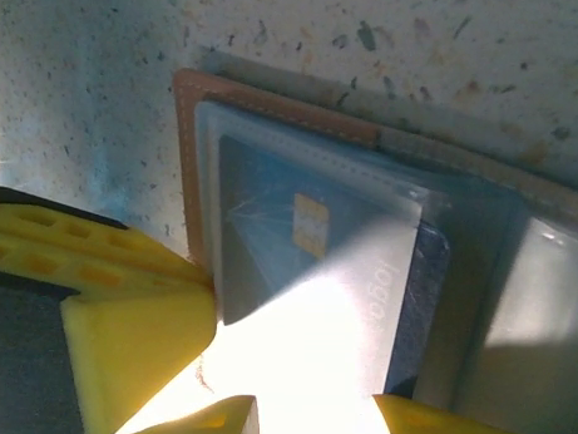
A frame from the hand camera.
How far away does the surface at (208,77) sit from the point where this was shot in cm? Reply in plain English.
The camera is 11.3 cm from the surface at (208,77).
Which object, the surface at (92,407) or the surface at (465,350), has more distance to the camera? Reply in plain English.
The surface at (92,407) is the more distant one.
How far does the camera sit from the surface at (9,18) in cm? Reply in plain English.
Looks like 20.3 cm.
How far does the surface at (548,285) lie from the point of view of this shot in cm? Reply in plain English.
The surface at (548,285) sits about 6.7 cm away.
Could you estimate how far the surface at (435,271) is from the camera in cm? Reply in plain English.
Roughly 7.7 cm.
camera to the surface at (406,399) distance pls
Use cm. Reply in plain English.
Somewhere near 8.5 cm.
